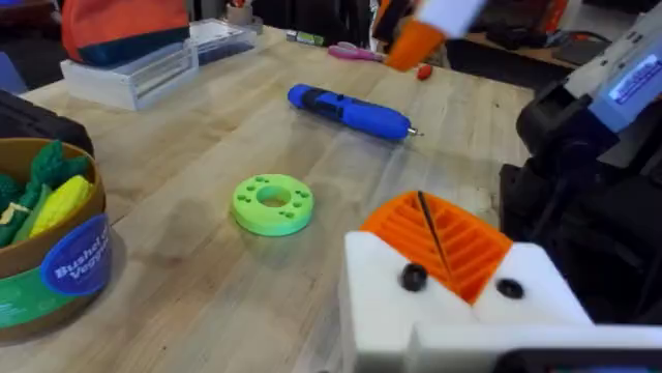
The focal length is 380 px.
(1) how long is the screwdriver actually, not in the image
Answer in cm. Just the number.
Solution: 22.9
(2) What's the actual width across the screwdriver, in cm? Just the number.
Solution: 4.2
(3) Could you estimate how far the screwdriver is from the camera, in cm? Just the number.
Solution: 56.1
